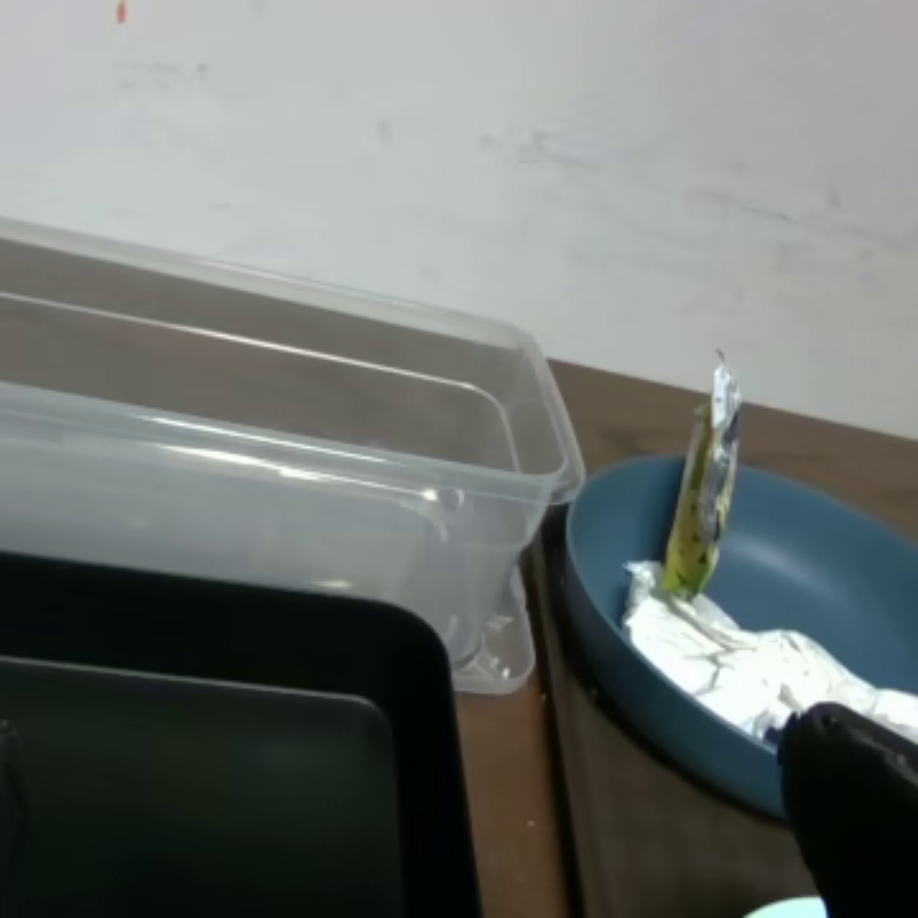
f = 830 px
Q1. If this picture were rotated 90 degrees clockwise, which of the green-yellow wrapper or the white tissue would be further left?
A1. the white tissue

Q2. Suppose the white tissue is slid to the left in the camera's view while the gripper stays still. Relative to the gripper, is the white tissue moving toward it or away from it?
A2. toward it

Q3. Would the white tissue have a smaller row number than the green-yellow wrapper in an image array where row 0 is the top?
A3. no

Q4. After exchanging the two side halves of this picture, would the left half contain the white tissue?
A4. yes

